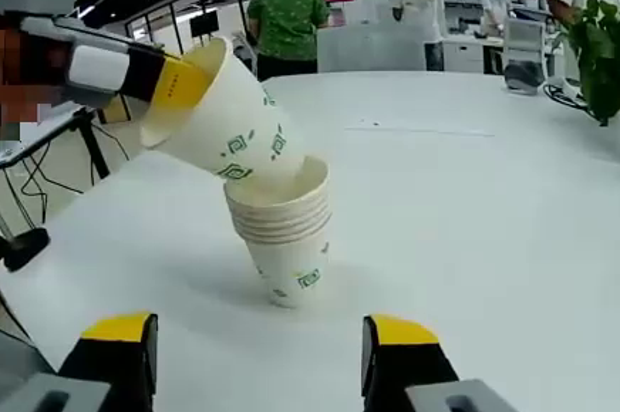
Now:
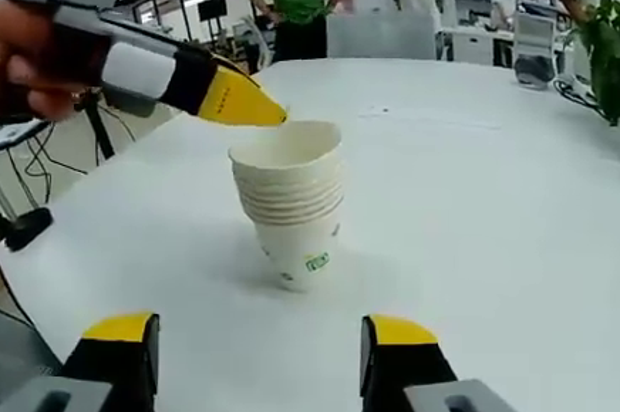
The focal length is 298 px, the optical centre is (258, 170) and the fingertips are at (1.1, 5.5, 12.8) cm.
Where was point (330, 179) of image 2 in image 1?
[318, 197]
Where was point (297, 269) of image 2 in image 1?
[290, 286]
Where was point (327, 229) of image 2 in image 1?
[317, 247]
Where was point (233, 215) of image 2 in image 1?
[226, 234]
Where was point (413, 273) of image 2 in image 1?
[404, 284]
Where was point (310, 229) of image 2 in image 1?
[300, 247]
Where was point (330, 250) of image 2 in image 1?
[321, 267]
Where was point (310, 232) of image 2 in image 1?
[300, 250]
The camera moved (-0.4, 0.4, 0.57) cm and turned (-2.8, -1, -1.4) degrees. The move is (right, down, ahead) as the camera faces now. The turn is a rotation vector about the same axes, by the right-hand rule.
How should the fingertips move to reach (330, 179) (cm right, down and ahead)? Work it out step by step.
In image 1: (318, 197)
Lens distortion: small
Corrected for the turn = (318, 197) rotated by (2.8, 1, 1.4) degrees = (323, 184)
Shift in x = 323 − 330 = -7 px, too small to triangulate
Estimated depth ≈ 18.2 cm
Right of the camera = (x − centre x) × depth / focal length = (330 − 258) × 18.2 / 298 = 4.4 cm
Down from the camera = (y − centre y) × depth / focal length = (179 − 170) × 18.2 / 298 = 0.5 cm
Offset = (right, down, depth) − fingertips = (4.4, 0.5, 18.2) − (1.1, 5.5, 12.8) = (3.3, -5.0, 5.4) cm
Between the fingers? no
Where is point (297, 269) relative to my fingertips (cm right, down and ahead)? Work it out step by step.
In image 1: (290, 286)
Lens distortion: small
Corrected for the turn = (290, 286) rotated by (2.8, 1, 1.4) degrees = (292, 271)
Shift in x = 292 − 297 = -5 px, too small to triangulate
Estimated depth ≈ 22.1 cm
Right of the camera ≈ 3.0 cm
Down from the camera ≈ 7.7 cm
Offset = (right, down, depth) − fingertips = (3.0, 7.7, 22.1) − (1.1, 5.5, 12.8) = (1.9, 2.2, 9.3) cm
Between the fingers? no
